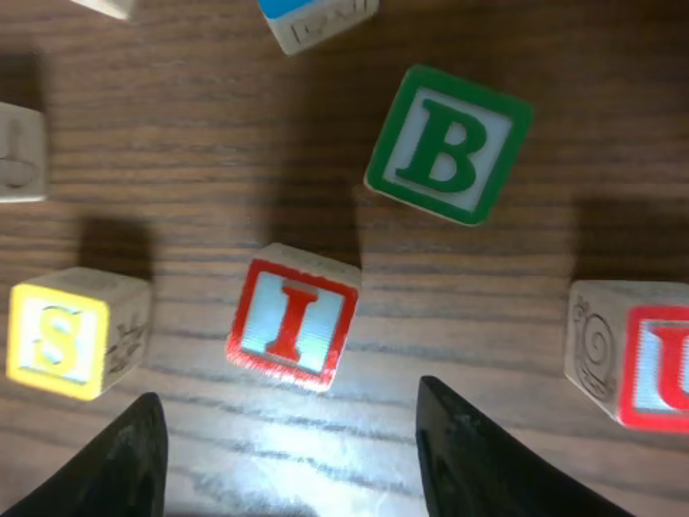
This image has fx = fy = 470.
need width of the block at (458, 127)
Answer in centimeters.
3.0
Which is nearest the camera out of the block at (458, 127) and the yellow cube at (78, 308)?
block
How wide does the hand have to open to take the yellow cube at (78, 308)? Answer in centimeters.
4.1
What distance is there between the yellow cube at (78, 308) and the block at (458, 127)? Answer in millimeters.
110
